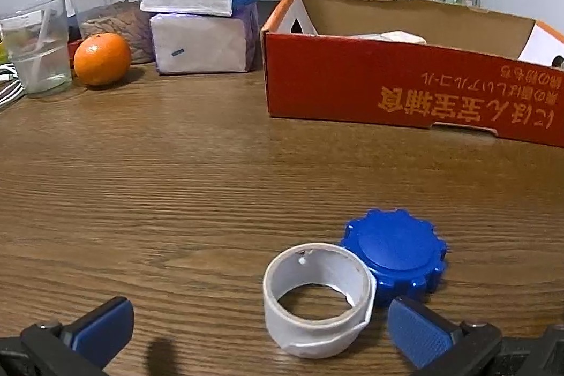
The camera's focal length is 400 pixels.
Does the white tape roll located at (313, 263) measure less than 7cm from side to side? Yes.
the cardboard box located at (482, 72) or the blue scalloped cap located at (399, 246) nearer to camera The blue scalloped cap.
Depth reading at the white tape roll located at (313, 263)? 17.2cm.
